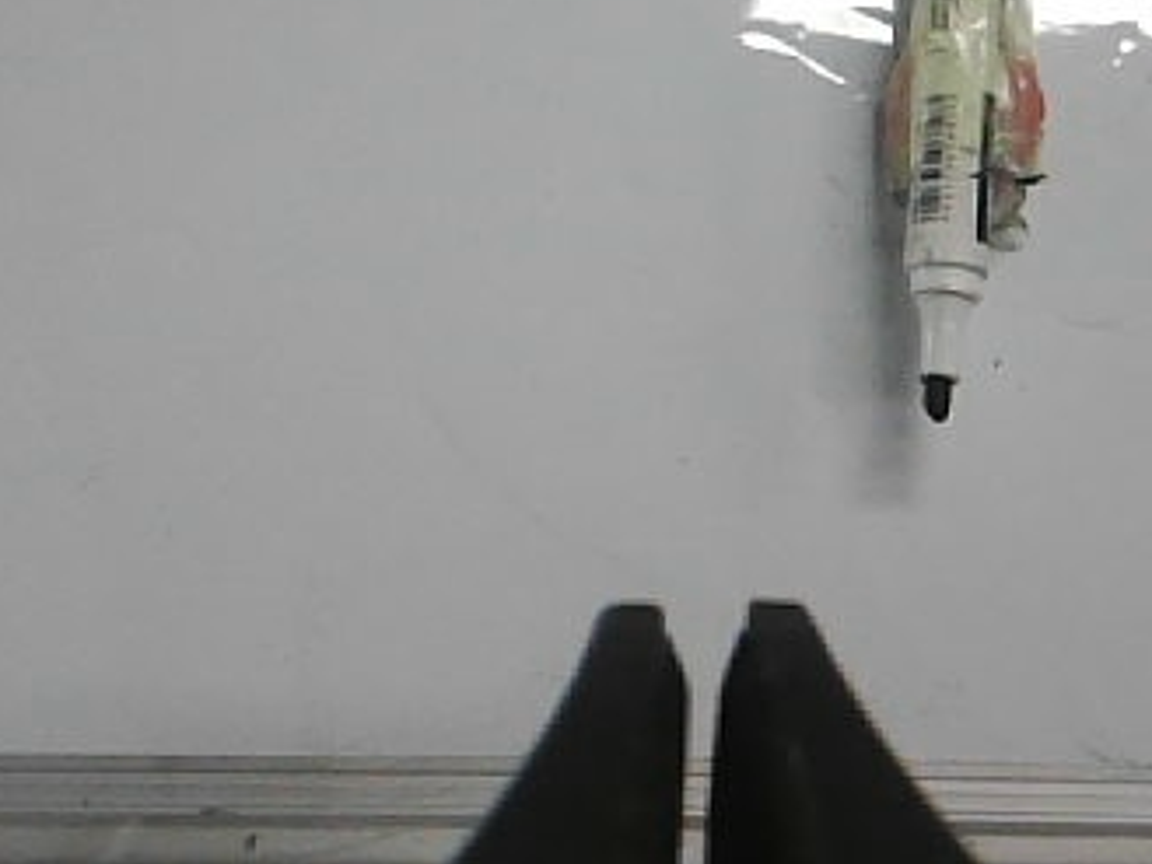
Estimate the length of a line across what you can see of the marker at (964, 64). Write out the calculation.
True size: about 2.6 cm
Edges: (887, 64), (1034, 64)
Size in pixels = 1034 - 887 = 147 px
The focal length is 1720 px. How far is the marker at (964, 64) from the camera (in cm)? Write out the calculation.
Distance from the camera = focal length * true size / size in pixels = 1720 * 2.6 / 147 = 30.4 cm
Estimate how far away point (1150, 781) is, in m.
0.293
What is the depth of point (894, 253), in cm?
32.0
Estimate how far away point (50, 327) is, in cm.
30.9
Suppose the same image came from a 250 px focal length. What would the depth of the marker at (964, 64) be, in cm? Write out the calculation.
Distance from the camera = focal length * true size / size in pixels = 250 * 2.6 / 147 = 4.4 cm
